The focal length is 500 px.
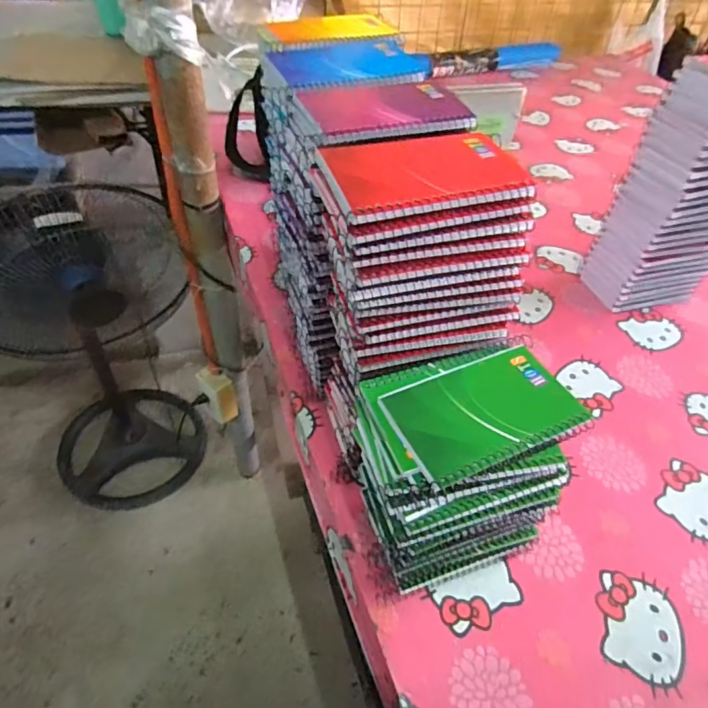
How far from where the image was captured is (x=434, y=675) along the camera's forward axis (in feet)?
1.249

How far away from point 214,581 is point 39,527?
0.490 metres

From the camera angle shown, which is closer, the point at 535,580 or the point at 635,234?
the point at 535,580

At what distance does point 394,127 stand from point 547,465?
0.279m

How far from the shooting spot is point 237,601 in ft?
3.897

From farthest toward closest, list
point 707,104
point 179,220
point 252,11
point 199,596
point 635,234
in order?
point 199,596 > point 252,11 > point 179,220 > point 635,234 > point 707,104

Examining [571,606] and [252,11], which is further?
[252,11]

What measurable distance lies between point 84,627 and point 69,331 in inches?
27.21

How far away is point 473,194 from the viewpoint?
0.335m

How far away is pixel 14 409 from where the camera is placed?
1.498 m

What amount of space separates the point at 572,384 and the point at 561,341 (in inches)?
3.14

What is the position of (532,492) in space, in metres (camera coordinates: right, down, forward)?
(0.133, 0.104, 0.365)

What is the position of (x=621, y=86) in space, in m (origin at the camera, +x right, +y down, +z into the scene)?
(0.693, -0.687, 1.353)

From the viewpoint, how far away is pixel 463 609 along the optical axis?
416 millimetres

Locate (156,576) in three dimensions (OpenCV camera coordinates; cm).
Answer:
(-49.2, 55.7, 120.7)

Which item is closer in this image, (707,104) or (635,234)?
(707,104)

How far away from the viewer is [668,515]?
0.488m

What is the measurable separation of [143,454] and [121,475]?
8.1cm

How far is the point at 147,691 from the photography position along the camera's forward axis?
3.417 feet

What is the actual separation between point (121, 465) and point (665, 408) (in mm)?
1346

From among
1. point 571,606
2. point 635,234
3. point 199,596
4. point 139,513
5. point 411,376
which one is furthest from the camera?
point 139,513

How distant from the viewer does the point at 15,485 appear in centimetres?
136.7

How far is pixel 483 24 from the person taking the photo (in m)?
1.414
